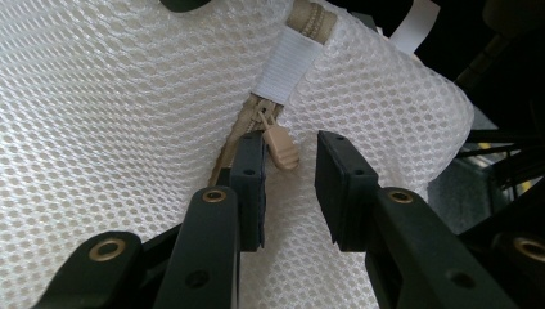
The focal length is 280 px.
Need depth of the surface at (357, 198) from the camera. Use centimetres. 7.6 centimeters
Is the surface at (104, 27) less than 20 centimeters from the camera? Yes
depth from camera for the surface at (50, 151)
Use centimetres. 9.6 centimeters
